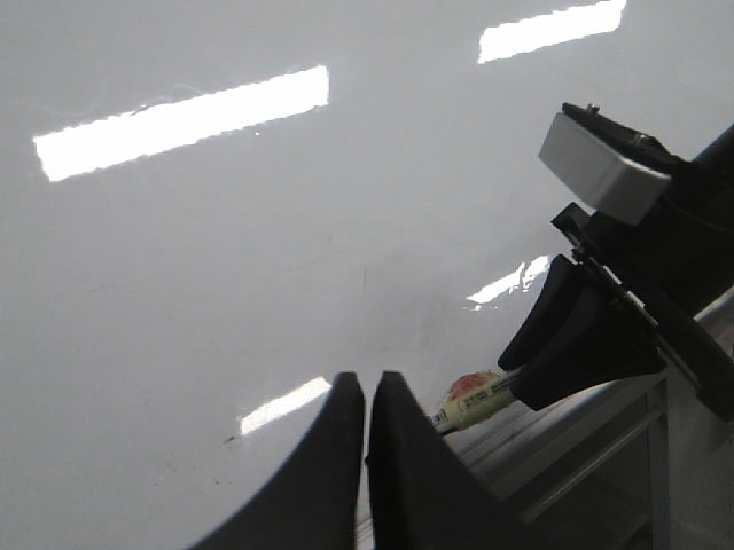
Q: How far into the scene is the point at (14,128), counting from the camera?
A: Approximately 12.9 inches
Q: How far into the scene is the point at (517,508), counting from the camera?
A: Approximately 17.5 inches
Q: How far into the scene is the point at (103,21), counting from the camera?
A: Approximately 14.6 inches
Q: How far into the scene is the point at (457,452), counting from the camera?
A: Approximately 14.1 inches
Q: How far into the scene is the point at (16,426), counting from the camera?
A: Approximately 10.9 inches
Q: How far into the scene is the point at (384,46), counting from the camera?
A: Approximately 17.8 inches
